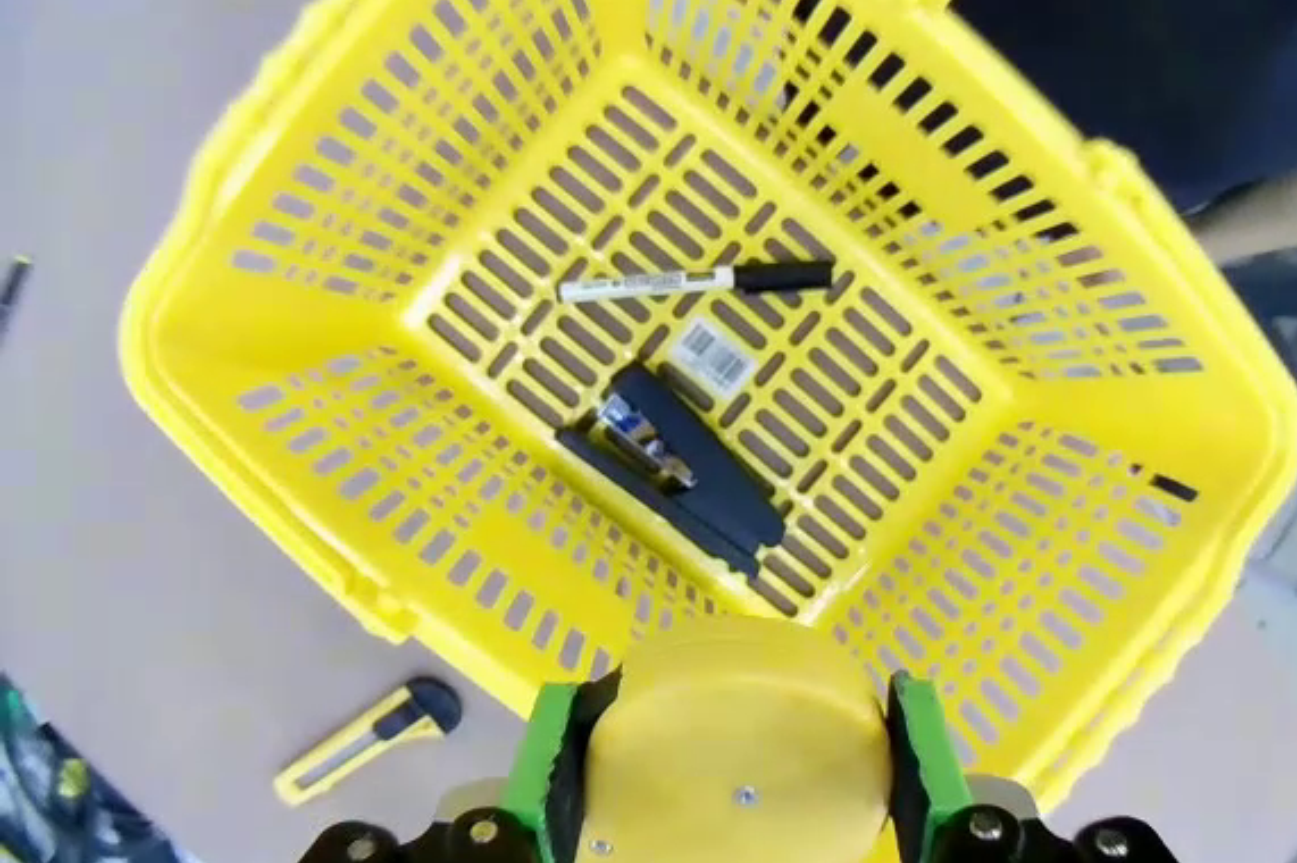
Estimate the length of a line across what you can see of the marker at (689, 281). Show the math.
Physical span: about 13.4 cm
Edges: (559, 289), (831, 273)
Span in pixels = sqrt((831 - 559)^2 + (289 - 273)^2) = 272 px
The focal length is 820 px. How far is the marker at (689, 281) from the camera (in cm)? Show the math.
Distance from the camera = focal length * physical span / span in pixels = 820 * 13.4 / 272 = 40.4 cm
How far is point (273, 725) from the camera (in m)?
0.431
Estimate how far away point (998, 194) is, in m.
0.283
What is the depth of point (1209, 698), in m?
0.483
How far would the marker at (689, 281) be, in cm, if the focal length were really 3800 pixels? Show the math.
Distance from the camera = focal length * physical span / span in pixels = 3800 * 13.4 / 272 = 187.2 cm
